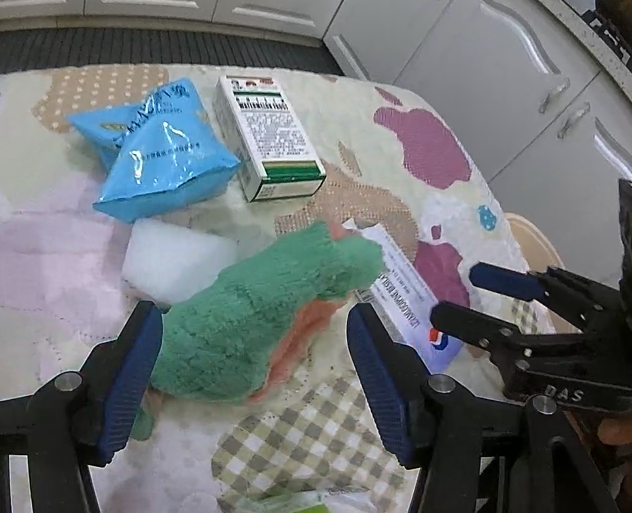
How far is the blue bag at (161, 151) from where the picture was taken? I need it in m. ~0.176 metres
How far is the soft cloth at (254, 326) from where the picture was taken? I need it in m. ~0.144 metres
How far is the point at (137, 221) from where the picture was taken? I need it in m. ~0.175 metres
